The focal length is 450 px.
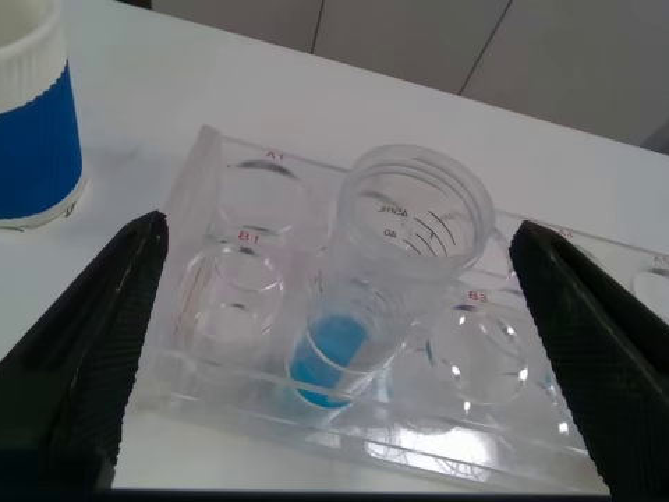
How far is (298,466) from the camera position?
172 millimetres

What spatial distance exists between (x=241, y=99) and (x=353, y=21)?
919 mm

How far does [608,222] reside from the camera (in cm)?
28.9

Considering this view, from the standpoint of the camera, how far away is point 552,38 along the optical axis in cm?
94.1

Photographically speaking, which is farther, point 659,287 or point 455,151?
point 455,151

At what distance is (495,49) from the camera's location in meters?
1.035

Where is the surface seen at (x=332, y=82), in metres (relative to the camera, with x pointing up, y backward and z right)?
(0.112, -0.301, -0.002)

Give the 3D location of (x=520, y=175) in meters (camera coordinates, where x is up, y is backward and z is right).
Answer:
(0.048, -0.294, 0.117)

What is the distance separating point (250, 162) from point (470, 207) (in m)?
0.083

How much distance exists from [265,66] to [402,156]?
0.231 meters

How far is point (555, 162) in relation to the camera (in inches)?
12.14

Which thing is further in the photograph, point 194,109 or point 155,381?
point 194,109

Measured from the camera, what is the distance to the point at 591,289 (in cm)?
9.7

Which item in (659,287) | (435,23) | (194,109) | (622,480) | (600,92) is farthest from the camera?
(435,23)

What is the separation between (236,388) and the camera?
0.180m

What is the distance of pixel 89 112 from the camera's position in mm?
243

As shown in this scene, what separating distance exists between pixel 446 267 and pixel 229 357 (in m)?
0.116

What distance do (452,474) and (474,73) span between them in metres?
1.084

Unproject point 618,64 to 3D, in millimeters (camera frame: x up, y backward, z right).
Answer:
(348, -880, 528)

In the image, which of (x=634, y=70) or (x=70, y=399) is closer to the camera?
(x=70, y=399)

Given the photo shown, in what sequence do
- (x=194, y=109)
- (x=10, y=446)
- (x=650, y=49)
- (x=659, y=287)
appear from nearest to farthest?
(x=10, y=446), (x=659, y=287), (x=194, y=109), (x=650, y=49)

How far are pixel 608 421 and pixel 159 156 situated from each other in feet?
0.737

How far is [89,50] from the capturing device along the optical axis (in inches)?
10.56
